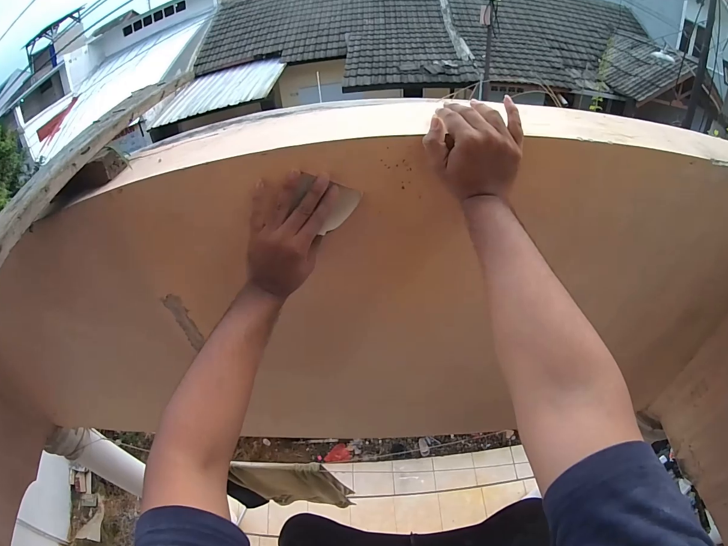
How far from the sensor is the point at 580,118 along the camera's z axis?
1.460 ft

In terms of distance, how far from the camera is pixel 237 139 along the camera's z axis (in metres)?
0.48

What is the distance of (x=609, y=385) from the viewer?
8.48 inches

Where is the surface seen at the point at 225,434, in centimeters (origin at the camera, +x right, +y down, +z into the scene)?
(-14.9, 15.9, 33.4)

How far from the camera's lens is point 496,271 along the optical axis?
0.34 m

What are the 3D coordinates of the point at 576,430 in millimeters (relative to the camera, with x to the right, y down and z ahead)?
(147, 112, 212)

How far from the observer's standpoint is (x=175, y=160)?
469 millimetres

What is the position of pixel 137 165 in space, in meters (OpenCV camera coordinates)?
(-0.377, -0.177, 0.500)

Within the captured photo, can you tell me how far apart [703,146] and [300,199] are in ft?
2.15

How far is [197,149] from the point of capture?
0.49 metres

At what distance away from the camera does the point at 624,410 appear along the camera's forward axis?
0.20 metres

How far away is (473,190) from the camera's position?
1.331 feet

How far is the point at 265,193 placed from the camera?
17.93 inches

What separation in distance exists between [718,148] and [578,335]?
54.6cm
